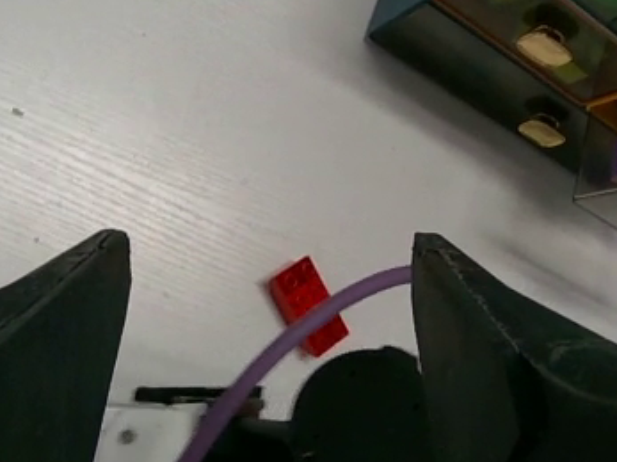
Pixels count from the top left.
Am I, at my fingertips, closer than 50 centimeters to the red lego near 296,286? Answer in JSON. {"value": true}
